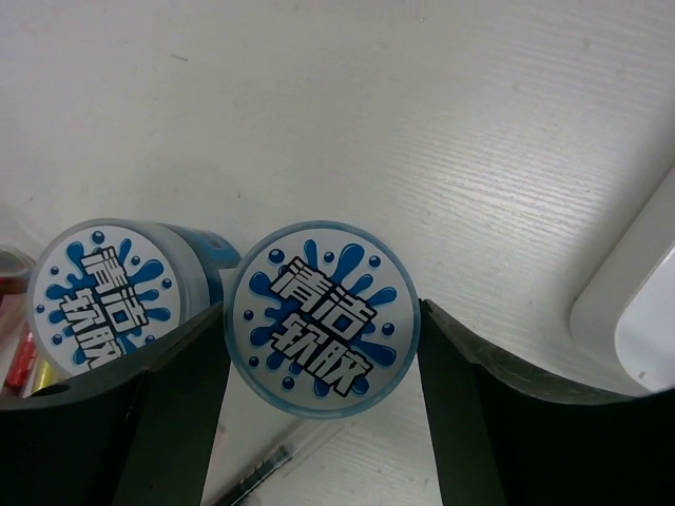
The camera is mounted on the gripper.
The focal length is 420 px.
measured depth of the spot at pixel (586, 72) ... 200 mm
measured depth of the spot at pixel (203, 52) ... 220 mm
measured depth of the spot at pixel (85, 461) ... 61 mm
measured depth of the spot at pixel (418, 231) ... 207 mm
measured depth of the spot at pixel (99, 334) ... 151 mm
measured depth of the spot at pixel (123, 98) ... 225 mm
